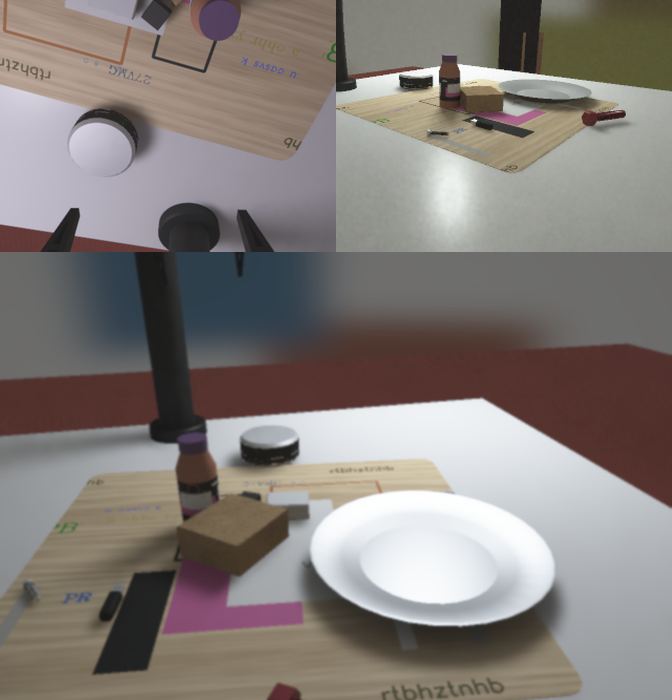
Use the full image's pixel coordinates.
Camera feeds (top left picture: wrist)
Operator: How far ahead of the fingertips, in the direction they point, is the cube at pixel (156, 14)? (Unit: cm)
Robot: Looks like 23.1 cm.
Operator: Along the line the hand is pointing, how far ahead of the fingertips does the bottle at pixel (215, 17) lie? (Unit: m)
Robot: Around 0.145 m forward.
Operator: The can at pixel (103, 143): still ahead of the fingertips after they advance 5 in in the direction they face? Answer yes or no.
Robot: yes
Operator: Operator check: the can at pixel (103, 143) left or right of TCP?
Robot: Hmm, left.
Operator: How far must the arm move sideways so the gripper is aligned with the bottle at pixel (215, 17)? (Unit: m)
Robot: 0.042 m to the right, more or less.
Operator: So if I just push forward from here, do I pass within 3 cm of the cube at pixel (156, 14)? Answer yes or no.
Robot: no
